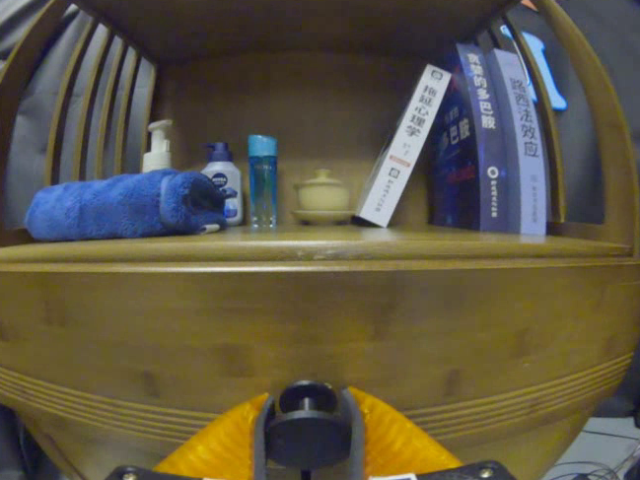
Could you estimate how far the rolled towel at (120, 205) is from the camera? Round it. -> I'd estimate 21 centimeters.
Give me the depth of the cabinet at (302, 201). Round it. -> Roughly 41 centimeters.
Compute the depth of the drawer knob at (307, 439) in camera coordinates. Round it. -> About 11 centimeters.
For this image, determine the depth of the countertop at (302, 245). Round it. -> Estimated at 15 centimeters.
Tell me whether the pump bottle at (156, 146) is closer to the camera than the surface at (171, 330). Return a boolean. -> False
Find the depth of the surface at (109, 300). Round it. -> It's 14 centimeters away.
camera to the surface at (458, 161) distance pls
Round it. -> Close to 36 centimeters.
